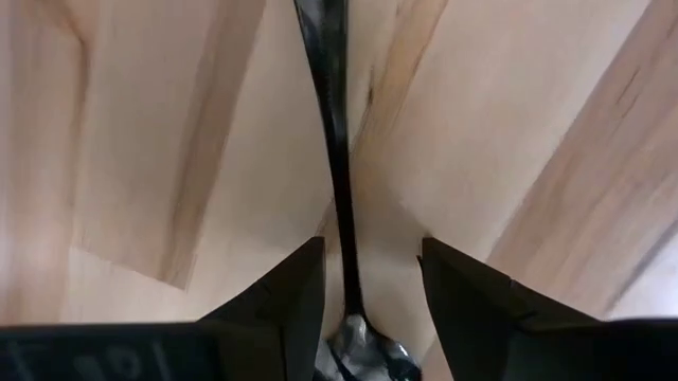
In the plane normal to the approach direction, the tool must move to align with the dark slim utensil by 0.2 in left and 1.6 in down.
